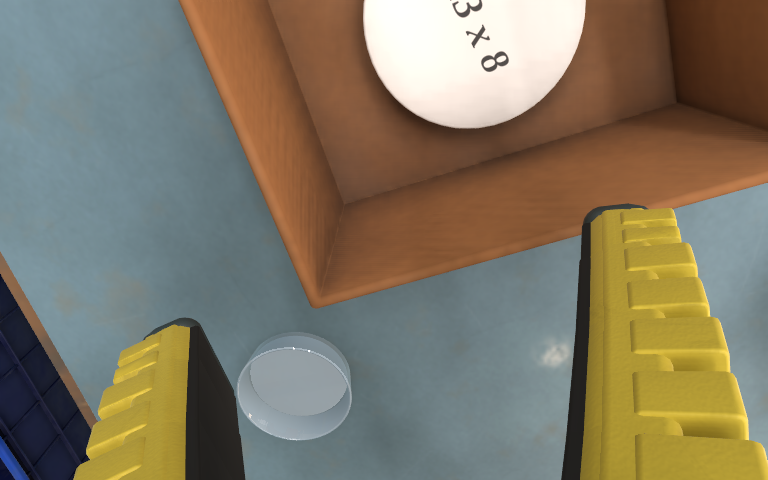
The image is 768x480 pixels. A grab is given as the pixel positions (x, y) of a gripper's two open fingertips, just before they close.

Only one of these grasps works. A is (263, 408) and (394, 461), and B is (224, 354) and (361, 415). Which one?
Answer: B

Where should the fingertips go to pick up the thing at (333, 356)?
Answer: [[225, 362], [370, 396]]

